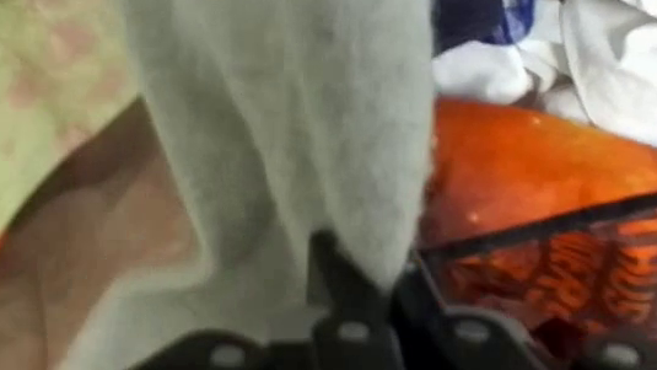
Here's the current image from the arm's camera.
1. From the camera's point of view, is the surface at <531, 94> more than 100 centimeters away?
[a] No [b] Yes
a
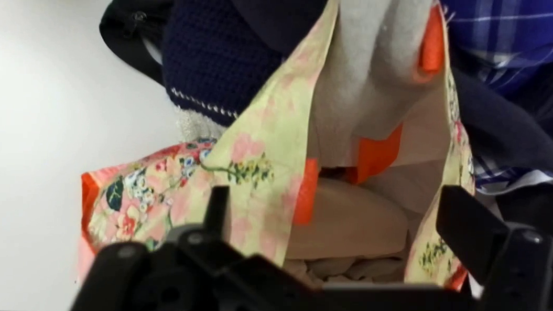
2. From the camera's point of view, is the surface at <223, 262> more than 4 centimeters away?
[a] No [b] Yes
b
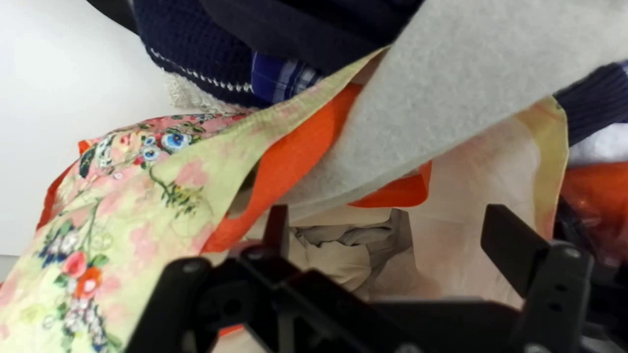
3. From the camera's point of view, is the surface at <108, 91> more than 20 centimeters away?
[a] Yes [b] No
a
